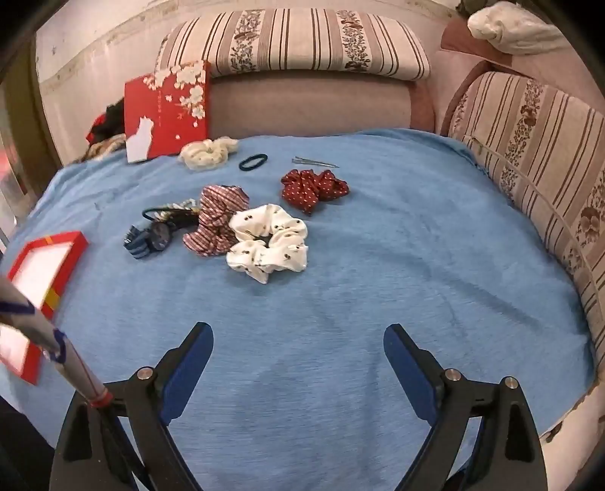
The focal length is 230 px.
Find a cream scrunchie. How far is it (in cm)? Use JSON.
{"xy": [250, 256], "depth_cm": 21.1}
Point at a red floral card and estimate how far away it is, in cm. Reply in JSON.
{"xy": [165, 103], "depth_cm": 35.5}
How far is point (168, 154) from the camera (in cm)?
42.1
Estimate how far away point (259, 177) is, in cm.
38.0
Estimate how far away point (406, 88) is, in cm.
43.9
